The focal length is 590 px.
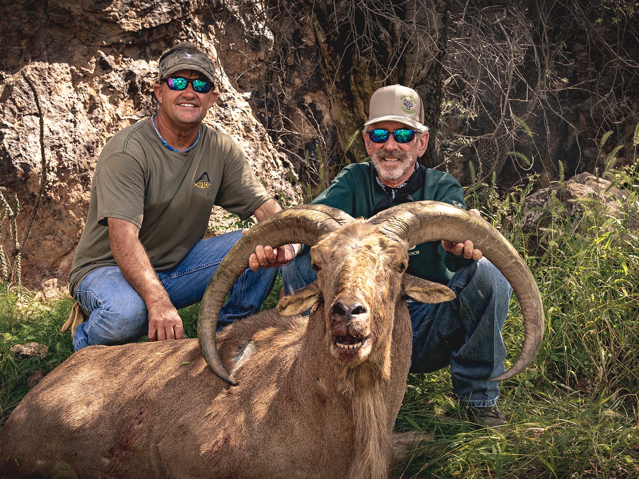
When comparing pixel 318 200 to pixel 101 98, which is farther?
pixel 101 98

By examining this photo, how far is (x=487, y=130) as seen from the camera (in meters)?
8.02

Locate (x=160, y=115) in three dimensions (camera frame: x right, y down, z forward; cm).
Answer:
(-140, -109, 518)

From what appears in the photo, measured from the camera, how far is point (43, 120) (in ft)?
22.1

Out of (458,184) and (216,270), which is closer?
(216,270)

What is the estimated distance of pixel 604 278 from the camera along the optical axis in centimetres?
480

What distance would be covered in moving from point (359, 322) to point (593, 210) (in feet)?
11.8

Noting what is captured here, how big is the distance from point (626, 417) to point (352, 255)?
2239mm

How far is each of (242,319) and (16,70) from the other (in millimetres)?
4508

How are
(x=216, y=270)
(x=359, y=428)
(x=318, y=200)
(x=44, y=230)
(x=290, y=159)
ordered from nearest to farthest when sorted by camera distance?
(x=359, y=428) < (x=216, y=270) < (x=318, y=200) < (x=44, y=230) < (x=290, y=159)

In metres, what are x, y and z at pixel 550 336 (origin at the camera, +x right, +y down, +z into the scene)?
(1.82, 0.77, 4.65)

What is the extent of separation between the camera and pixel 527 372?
4499mm

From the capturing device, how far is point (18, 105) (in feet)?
22.1

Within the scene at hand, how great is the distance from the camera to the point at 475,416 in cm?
407

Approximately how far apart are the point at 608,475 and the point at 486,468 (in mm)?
658

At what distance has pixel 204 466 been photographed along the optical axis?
11.4ft

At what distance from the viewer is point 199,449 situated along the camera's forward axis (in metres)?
3.50

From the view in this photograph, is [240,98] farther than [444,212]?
Yes

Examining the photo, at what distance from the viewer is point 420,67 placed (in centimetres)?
552

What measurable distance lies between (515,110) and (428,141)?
327 centimetres

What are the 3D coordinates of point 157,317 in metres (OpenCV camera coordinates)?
(-1.18, 0.57, 4.31)

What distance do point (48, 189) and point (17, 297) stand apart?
1.28 m

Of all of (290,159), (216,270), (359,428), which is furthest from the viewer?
(290,159)
